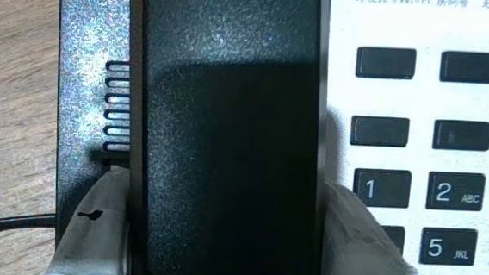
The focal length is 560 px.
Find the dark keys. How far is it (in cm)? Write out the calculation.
Pixel: (464, 195)
Edges: (427, 190), (482, 192)
Apparent size = sqrt((482 - 427)^2 + (192 - 190)^2) = 55 px
Physical size: about 1.5 cm
Distance from the camera = focal length * physical size / apparent size = 560 * 1.5 / 55 = 15.3 cm
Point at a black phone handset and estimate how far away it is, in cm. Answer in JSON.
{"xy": [232, 117], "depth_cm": 11.8}
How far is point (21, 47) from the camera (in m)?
0.18
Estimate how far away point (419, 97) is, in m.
0.14
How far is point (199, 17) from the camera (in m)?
0.12
